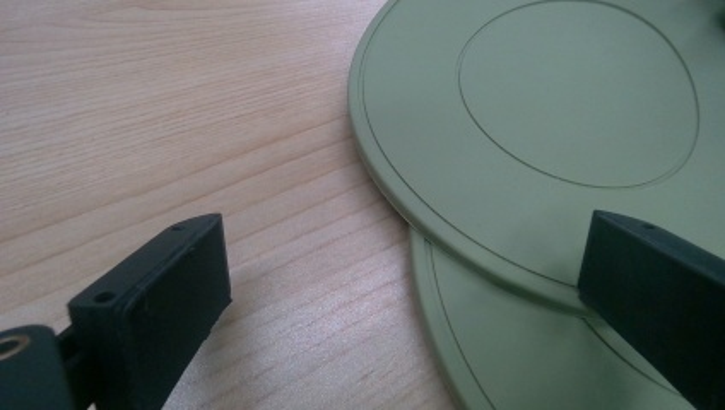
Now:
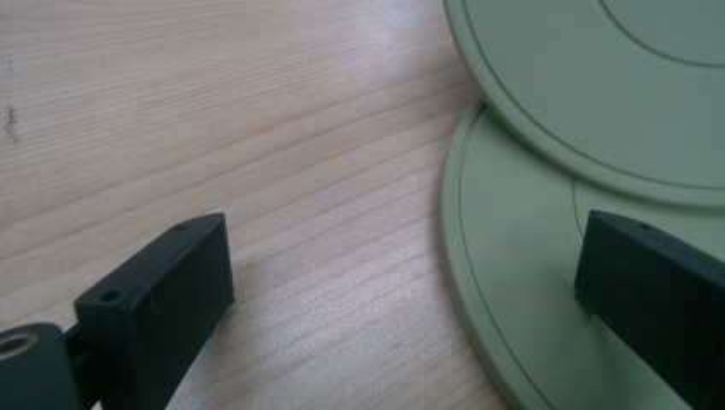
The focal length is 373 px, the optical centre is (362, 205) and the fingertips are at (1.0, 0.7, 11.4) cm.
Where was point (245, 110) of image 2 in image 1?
[219, 134]
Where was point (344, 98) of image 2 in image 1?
[319, 122]
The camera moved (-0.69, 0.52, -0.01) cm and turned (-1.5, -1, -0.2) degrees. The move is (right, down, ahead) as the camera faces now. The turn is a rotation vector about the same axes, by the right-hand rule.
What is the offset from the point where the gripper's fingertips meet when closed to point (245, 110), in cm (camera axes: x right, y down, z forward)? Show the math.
In image 1: (219, 134)
Lens distortion: small
Without the rotation = (219, 134) rotated by (1.5, 1, 0.2) degrees = (226, 124)
Disparity in x = 226 - 245 = -19 px
Pixels from centre = 226 - 362 = -136 px
Depth = (focal length * move right - pixels from centre * move ahead) / disparity = (373 * (-0.69) - (-136) * (-0.01)) / (-19) = (-257.37 - 1.36) / (-19) = -258.73 / (-19) = 13.6 cm
Right of the camera = (x - centre x) * depth / focal length = (245 - 362) * 13.6 / 373 = -4.3 cm
Down from the camera = (y - centre y) * depth / focal length = (110 - 205) * 13.6 / 373 = -3.5 cm
Offset = (right, down, depth) - fingertips = (-4.3, -3.5, 13.6) - (1.0, 0.7, 11.4) = (-5.3, -4.2, 2.2) cm
Would closing now pinch that exact spot? no
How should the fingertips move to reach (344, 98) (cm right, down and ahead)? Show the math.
In image 1: (319, 122)
Lens distortion: small
Without the rotation = (319, 122) rotated by (1.5, 1, 0.2) degrees = (326, 112)
Disparity in x = 326 - 344 = -18 px
Pixels from centre = 326 - 362 = -36 px
Depth = (focal length * move right - pixels from centre * move ahead) / disparity = (373 * (-0.69) - (-36) * (-0.01)) / (-18) = (-257.37 - 0.36) / (-18) = -257.73 / (-18) = 14.3 cm
Right of the camera = (x - centre x) * depth / focal length = (344 - 362) * 14.3 / 373 = -0.7 cm
Down from the camera = (y - centre y) * depth / focal length = (98 - 205) * 14.3 / 373 = -4.1 cm
Offset = (right, down, depth) - fingertips = (-0.7, -4.1, 14.3) - (1.0, 0.7, 11.4) = (-1.7, -4.8, 2.9) cm
Would closing now pinch that exact spot? no
